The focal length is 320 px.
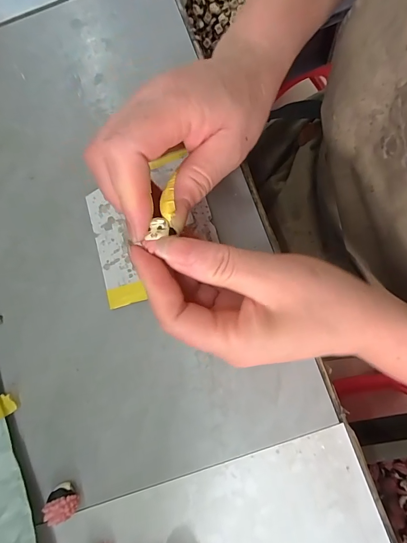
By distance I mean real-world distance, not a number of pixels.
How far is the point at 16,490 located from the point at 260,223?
9.48 inches

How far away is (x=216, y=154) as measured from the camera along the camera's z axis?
0.587 ft

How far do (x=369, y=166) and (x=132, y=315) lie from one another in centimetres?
20.2

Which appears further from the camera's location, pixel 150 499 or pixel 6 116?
pixel 6 116

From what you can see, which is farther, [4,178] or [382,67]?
[4,178]

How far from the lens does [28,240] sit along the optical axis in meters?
0.258

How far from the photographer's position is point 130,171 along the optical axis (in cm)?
15.4

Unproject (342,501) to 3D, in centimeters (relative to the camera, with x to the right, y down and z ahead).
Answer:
(8.8, 14.5, 20.1)

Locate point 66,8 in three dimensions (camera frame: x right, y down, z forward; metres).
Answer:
(-0.120, -0.232, 0.292)

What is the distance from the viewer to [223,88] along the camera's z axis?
0.549 feet

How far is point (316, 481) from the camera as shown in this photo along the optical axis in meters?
0.205

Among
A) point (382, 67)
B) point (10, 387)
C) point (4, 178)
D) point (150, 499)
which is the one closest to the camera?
point (382, 67)

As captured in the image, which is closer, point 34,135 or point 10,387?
point 10,387

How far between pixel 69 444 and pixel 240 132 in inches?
9.09

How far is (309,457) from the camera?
20.7 cm

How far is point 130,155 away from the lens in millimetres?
151

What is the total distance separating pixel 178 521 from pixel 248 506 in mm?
47

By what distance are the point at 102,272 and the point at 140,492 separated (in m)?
0.153

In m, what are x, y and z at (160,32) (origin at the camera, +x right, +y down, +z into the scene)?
(-0.036, -0.204, 0.278)

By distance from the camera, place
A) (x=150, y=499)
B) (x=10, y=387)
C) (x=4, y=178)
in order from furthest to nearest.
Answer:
(x=4, y=178) → (x=10, y=387) → (x=150, y=499)

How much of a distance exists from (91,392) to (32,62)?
11.14 inches

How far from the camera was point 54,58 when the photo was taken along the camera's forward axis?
292 mm

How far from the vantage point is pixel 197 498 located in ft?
0.696
